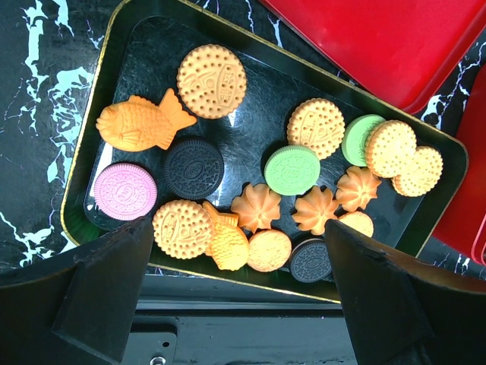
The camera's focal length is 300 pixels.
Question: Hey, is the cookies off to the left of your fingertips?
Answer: no

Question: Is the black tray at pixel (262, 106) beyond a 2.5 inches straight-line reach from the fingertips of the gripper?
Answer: yes

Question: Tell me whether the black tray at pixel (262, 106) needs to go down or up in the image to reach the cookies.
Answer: down

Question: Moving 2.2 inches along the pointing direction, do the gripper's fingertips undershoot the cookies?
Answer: yes

